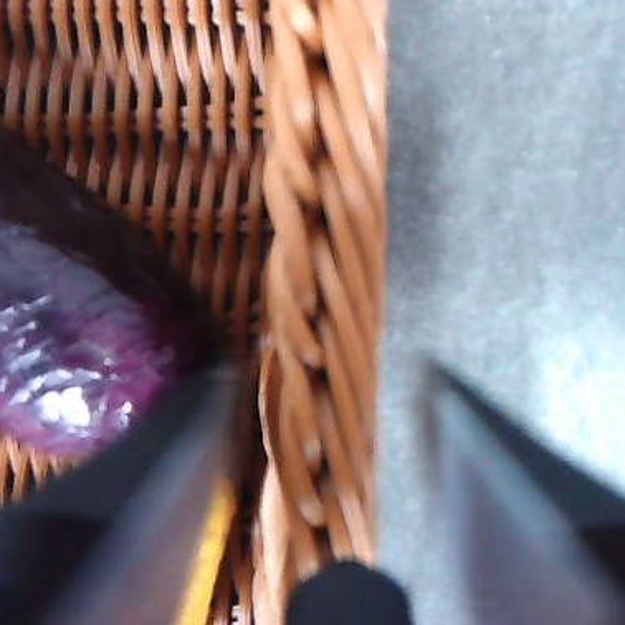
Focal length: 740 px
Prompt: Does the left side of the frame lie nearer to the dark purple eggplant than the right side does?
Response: Yes

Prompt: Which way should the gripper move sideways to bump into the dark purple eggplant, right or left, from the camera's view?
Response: Left

